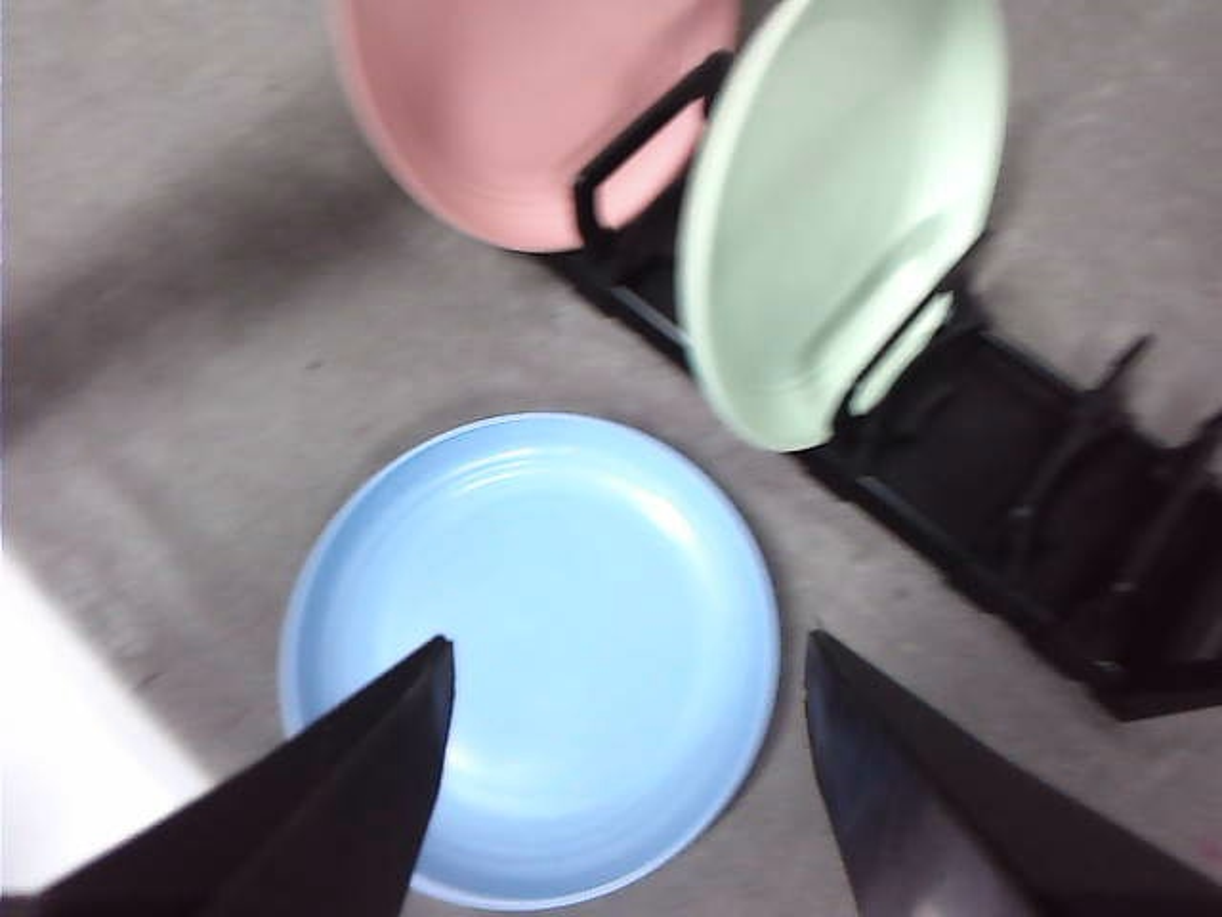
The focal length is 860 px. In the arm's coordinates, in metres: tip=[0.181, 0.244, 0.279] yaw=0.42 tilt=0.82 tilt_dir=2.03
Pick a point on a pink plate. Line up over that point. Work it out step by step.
Pink plate: at (518, 98)
Where the gripper would land: (647, 798)
Error right in the image ≈ -0.061 m
Error up in the image ≈ 0.308 m
Image right, in the arm's axes = (cos(yaw), sin(yaw)) = (cos(0.42), sin(0.42)) = (0.913, 0.408)
Image up, in the arm's axes = (-sin(yaw), cos(yaw)) = (-0.408, 0.913)
Move = error right · image right + error up · image up = -0.061 · (0.913, 0.408) + 0.308 · (-0.408, 0.913) = (-0.181, 0.256) m
Target = tip + move = (0.181, 0.244) + (-0.181, 0.256) = (0.000, 0.500) m
Length of the move = √((-0.181)² + 0.256²) = 0.314 m
Lined up before the move (within 0.02 m)? 0.314 ≥ 0.02, so no
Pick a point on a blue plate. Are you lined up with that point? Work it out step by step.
Blue plate: at (545, 640)
Where the gripper would land: (647, 798)
Error right in the image ≈ -0.044 m
Error up in the image ≈ 0.063 m
Image right, in the arm's axes = (cos(yaw), sin(yaw)) = (cos(0.42), sin(0.42)) = (0.913, 0.408)
Image up, in the arm's axes = (-sin(yaw), cos(yaw)) = (-0.408, 0.913)
Move = error right · image right + error up · image up = -0.044 · (0.913, 0.408) + 0.063 · (-0.408, 0.913) = (-0.066, 0.040) m
Target = tip + move = (0.181, 0.244) + (-0.066, 0.040) = (0.115, 0.284) m
Length of the move = √((-0.066)² + 0.040²) = 0.077 m
Lined up (within 0.02 m)? 0.077 ≥ 0.02, so no
